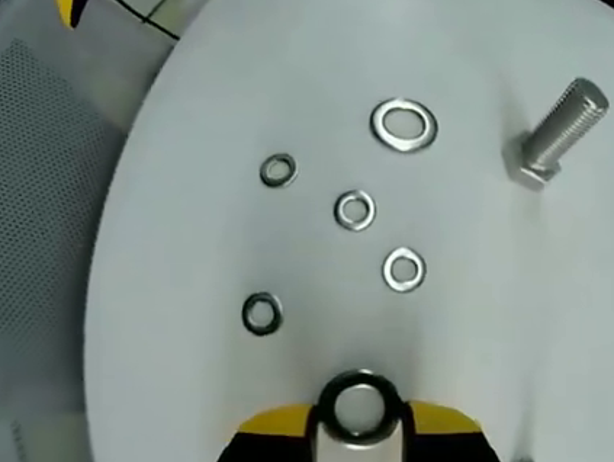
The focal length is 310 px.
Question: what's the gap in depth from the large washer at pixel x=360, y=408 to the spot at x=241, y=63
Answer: ~74 mm

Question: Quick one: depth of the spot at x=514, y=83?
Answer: ~153 mm

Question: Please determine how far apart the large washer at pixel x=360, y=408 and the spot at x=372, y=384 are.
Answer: ~12 mm

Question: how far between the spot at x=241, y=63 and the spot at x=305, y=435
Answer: ~209 mm

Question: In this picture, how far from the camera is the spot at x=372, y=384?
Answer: ~113 mm

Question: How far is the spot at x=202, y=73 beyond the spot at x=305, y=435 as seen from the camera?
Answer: ~115 mm

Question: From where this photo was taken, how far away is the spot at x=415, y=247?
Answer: ~129 mm

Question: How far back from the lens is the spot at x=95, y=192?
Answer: ~175 mm

